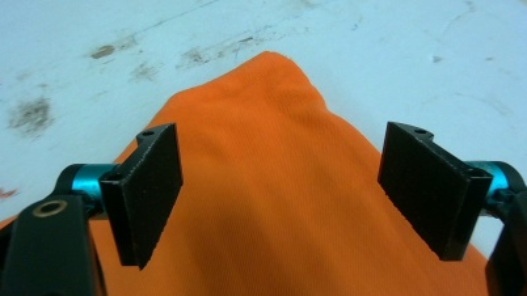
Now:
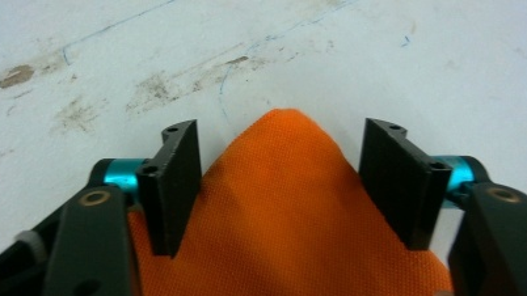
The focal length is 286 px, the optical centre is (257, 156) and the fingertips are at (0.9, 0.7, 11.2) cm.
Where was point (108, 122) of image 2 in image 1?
[165, 75]
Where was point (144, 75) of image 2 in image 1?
[186, 49]
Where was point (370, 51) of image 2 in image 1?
[331, 33]
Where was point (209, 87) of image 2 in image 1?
[228, 54]
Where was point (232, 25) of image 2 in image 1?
[243, 19]
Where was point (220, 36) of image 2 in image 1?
[235, 26]
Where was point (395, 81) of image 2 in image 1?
[346, 49]
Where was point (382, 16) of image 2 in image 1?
[340, 12]
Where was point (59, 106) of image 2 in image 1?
[133, 67]
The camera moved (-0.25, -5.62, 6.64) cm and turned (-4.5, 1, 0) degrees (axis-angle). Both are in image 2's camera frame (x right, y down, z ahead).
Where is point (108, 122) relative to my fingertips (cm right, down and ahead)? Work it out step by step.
In image 1: (165, 75)
Lens distortion: small
With the camera's turn undone = (165, 75) rotated by (4.5, -1, 0) degrees = (157, 50)
Parallax in y = 50 - 122 = -72 px
Pixels from centre = 50 - 156 = -106 px
Depth = (focal length * move down - pixels from centre * move ahead) / parallax = (286 * (-5.62) - (-106) * 6.64) / (-72) = (-1607.32 - (-703.84)) / (-72) = -903.48 / (-72) = 12.5 cm
Right of the camera = (x - centre x) * depth / focal length = (108 - 257) * 12.5 / 286 = -6.5 cm
Down from the camera = (y - centre y) * depth / focal length = (122 - 156) * 12.5 / 286 = -1.5 cm
From the fingertips = (right, down, depth) - fingertips = (-6.5, -1.5, 12.5) - (0.9, 0.7, 11.2) = (-7.4, -2.2, 1.3) cm
Between the fingers? no
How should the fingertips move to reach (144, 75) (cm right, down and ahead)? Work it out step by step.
In image 1: (186, 49)
Lens distortion: small
With the camera's turn undone = (186, 49) rotated by (4.5, -1, 0) degrees = (178, 22)
Parallax in y = 22 - 75 = -53 px
Pixels from centre = 22 - 156 = -134 px
Depth = (focal length * move down - pixels from centre * move ahead) / parallax = (286 * (-5.62) - (-134) * 6.64) / (-53) = (-1607.32 - (-889.76)) / (-53) = -717.56 / (-53) = 13.5 cm
Right of the camera = (x - centre x) * depth / focal length = (144 - 257) * 13.5 / 286 = -5.3 cm
Down from the camera = (y - centre y) * depth / focal length = (75 - 156) * 13.5 / 286 = -3.8 cm
From the fingertips = (right, down, depth) - fingertips = (-5.3, -3.8, 13.5) - (0.9, 0.7, 11.2) = (-6.2, -4.5, 2.3) cm
Between the fingers? no
